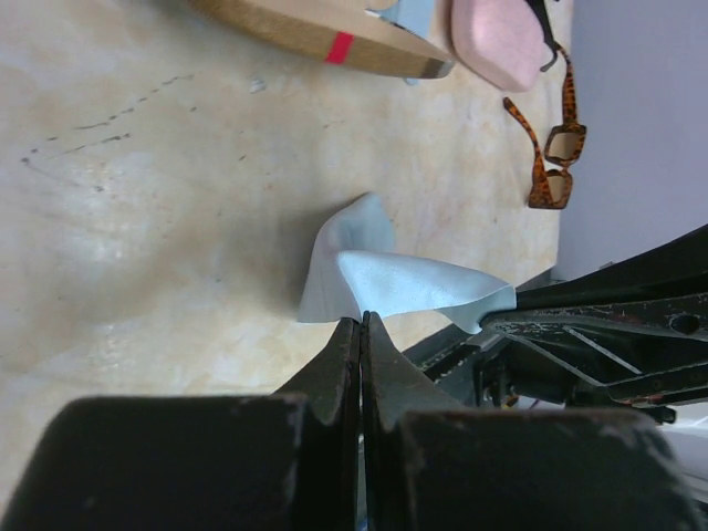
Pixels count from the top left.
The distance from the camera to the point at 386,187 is 28.1 centimeters.
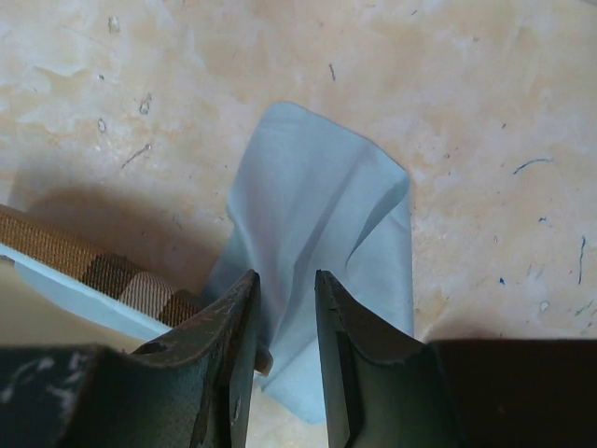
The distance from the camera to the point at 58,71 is 17.6 centimeters.
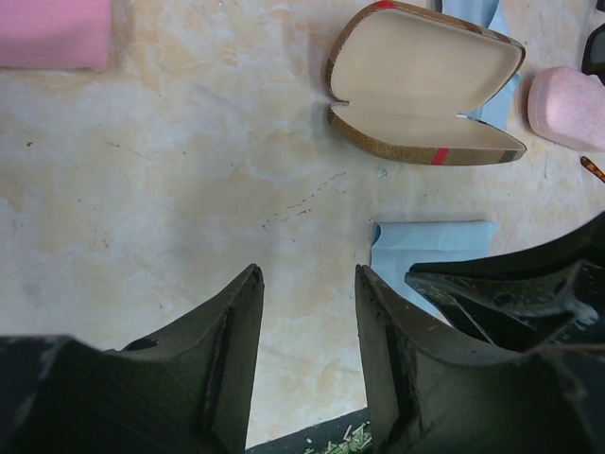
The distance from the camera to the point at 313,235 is 22.8 centimeters.
